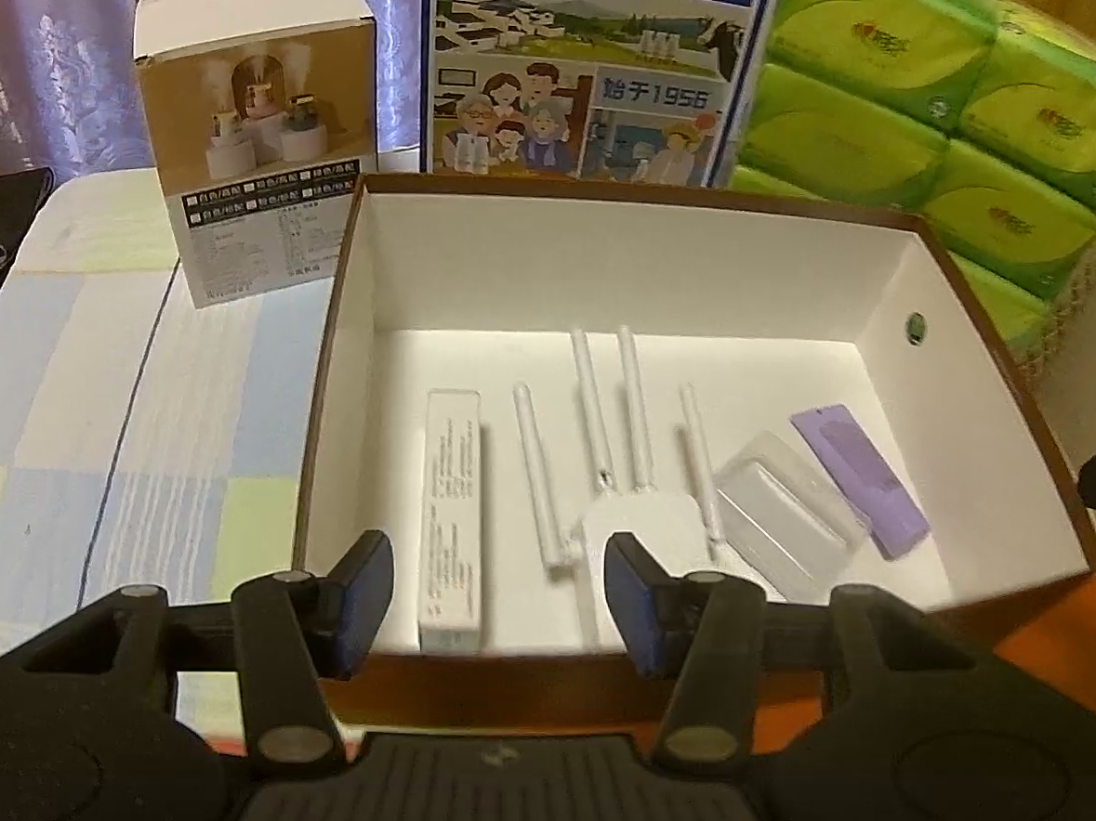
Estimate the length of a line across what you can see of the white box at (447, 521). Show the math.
Actual size ≈ 2.7 cm
Edge pixels: (422, 521), (481, 522)
Size in pixels = √((481 − 422)² + (522 − 521)²) = 59 px
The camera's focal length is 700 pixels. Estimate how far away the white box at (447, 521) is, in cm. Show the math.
Depth = focal length × actual size / size in pixels = 700 × 2.7 / 59 = 32.0 cm
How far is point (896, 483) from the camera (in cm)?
35.9
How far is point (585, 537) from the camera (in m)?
0.298
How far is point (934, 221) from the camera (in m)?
0.397
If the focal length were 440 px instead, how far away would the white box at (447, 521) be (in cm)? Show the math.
Depth = focal length × actual size / size in pixels = 440 × 2.7 / 59 = 20.1 cm
